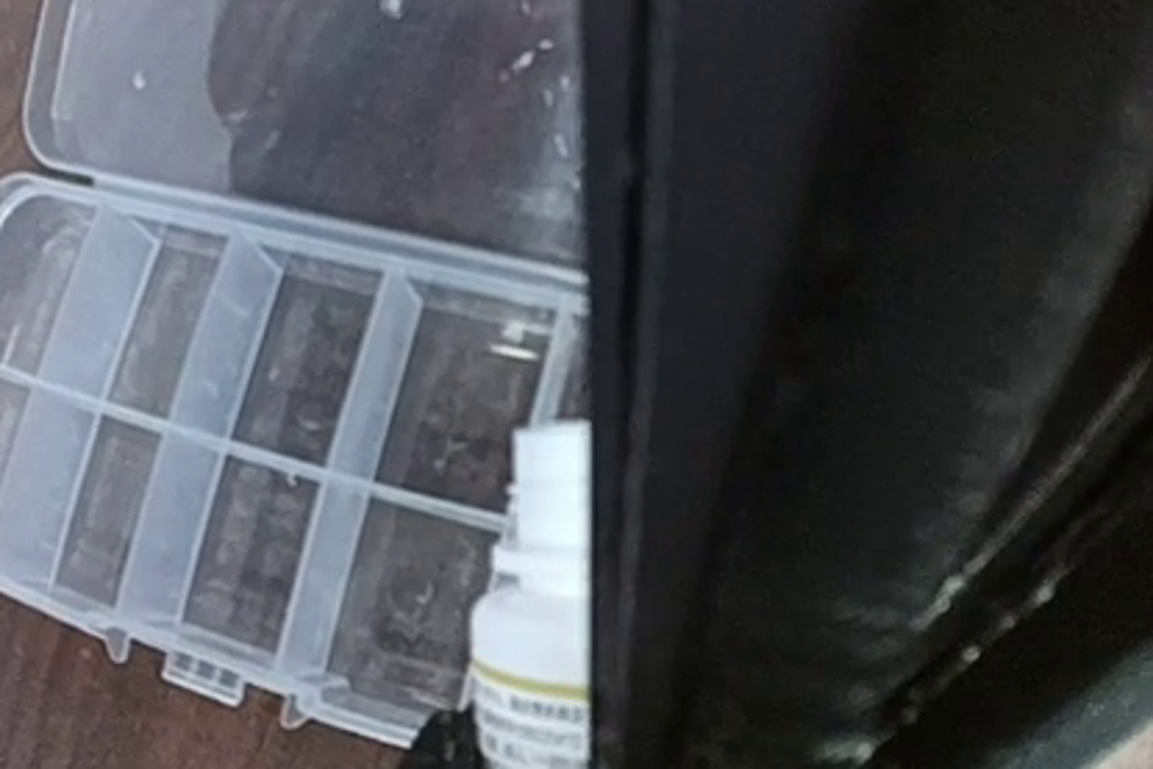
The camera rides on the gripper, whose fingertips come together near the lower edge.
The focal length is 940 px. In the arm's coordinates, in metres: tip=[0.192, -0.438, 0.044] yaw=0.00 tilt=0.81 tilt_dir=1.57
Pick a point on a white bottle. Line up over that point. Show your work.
White bottle: at (532, 623)
Where the gripper would land: (637, 733)
Error right in the picture ≈ -0.010 m
Error up in the picture ≈ 0.015 m
Picture right, in the arm's axes = (cos(yaw), sin(yaw)) = (cos(0.00), sin(0.00)) = (1.000, 0.000)
Picture up, in the arm's axes = (-sin(yaw), cos(yaw)) = (0.000, 1.000)
Move = error right × picture right + error up × picture up = -0.010 × (1.000, 0.000) + 0.015 × (0.000, 1.000) = (-0.010, 0.015) m
New position = tip + move = (0.192, -0.438) + (-0.010, 0.015) = (0.182, -0.423) m
Distance to move = √((-0.010)² + 0.015²) = 0.018 m
Lined up already (within 0.02 m)? 0.018 < 0.02, so yes
